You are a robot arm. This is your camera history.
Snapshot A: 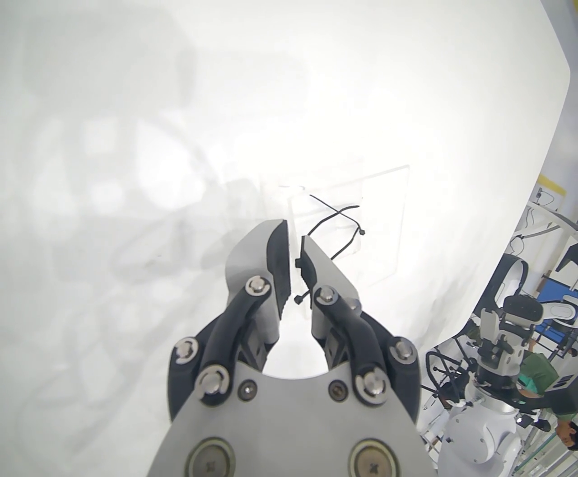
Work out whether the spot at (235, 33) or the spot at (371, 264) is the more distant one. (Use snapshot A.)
the spot at (371, 264)
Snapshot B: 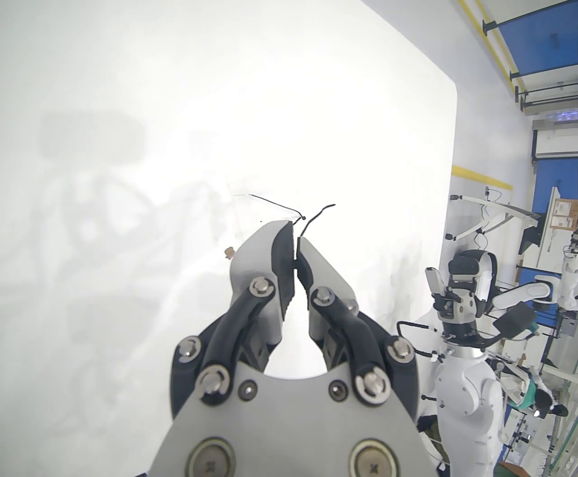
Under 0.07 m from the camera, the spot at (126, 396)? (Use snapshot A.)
no
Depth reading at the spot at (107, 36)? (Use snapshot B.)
0.157 m
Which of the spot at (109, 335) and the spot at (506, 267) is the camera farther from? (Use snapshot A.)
the spot at (506, 267)
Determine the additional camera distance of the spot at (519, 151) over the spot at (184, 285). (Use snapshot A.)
0.164 m
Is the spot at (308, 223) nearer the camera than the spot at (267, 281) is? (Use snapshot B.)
no
